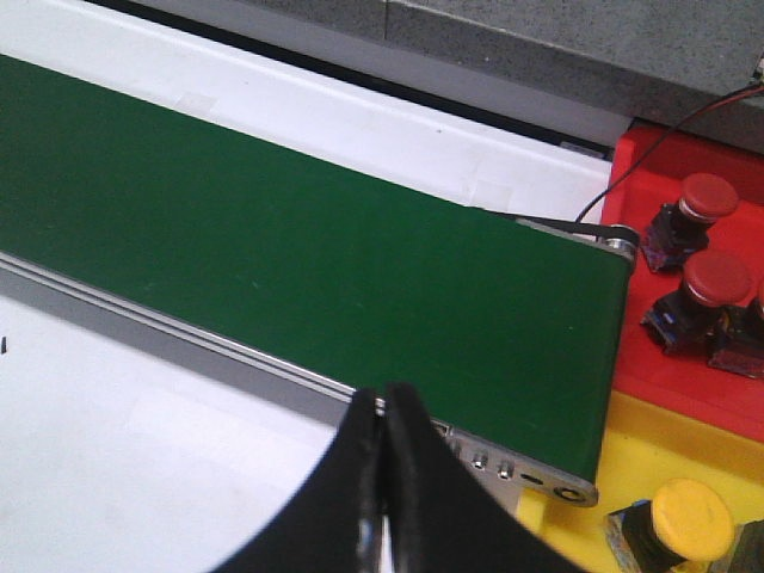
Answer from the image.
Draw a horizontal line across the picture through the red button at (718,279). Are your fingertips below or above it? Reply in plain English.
The fingertips appear below the red button at (718,279) in the picture.
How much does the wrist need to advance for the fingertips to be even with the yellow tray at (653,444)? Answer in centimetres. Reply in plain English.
The yellow tray at (653,444) is 21.5 centimeters ahead.
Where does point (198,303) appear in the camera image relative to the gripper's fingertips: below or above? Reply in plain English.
Point (198,303) appears above the gripper's fingertips in the camera image.
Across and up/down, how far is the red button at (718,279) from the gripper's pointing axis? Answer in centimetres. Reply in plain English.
The gripper should go 20.0 centimeters to the right and 5.8 centimeters down.
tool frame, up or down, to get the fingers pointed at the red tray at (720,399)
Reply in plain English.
To aim directly at the red tray at (720,399), the end effector must shift, in its own frame, down.
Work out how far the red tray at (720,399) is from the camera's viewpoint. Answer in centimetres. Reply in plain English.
It's roughly 39.5 centimeters from the lens.
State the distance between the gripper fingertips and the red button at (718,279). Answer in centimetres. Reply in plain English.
roughly 31.5 centimeters
